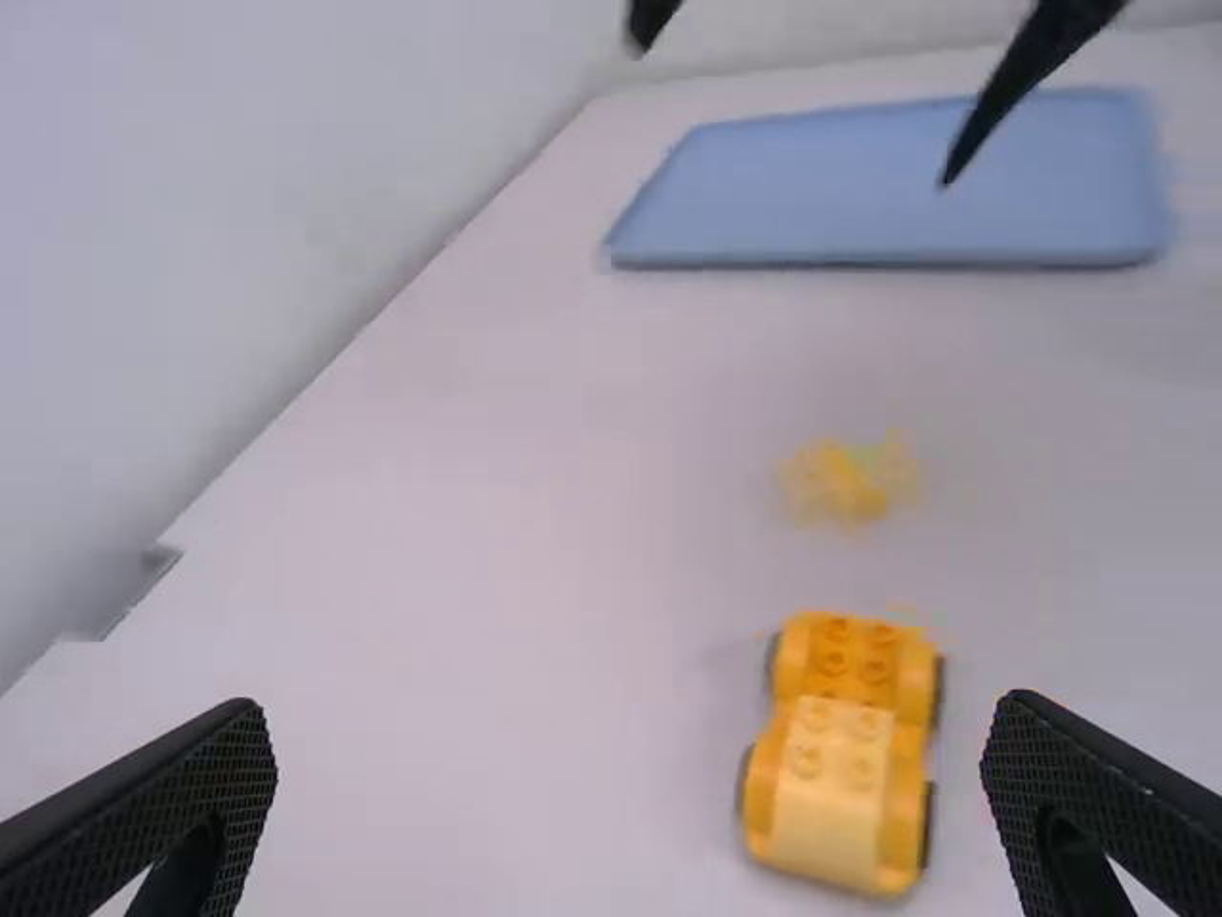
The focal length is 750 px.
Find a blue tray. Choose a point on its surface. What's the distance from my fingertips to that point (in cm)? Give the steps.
Where the fingertips would meet: pixel (631, 736), depth: about 9.5 cm
Blue tray: pixel (879, 182), depth: about 58.7 cm
Forward = object depth - fingertip depth = 58.7 - 9.5 = 49.2 cm
Right of the fingertips: about 19.9 cm
Down from the fingertips: about -25.9 cm
Distance = sqrt(forward^2 + right^2 + down^2) = sqrt(49.2^2 + 19.9^2 + (-25.9)^2) = 59.1 cm
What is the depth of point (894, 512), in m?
0.350
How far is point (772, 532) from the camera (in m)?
0.358
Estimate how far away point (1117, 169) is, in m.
0.520
